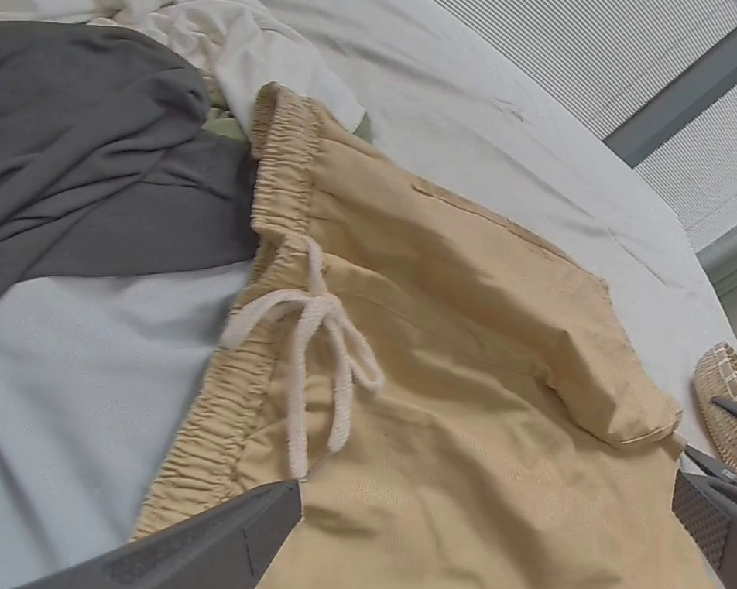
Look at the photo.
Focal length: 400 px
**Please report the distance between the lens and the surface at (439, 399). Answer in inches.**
Roughly 9.6 in.

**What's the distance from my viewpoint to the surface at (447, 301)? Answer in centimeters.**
Around 24.9 cm.

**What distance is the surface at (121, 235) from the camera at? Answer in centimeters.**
The depth is 18.3 cm.

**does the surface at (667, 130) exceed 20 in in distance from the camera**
yes

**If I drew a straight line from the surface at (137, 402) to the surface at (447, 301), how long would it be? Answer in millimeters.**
Close to 176 mm.

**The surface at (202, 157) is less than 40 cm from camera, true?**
yes

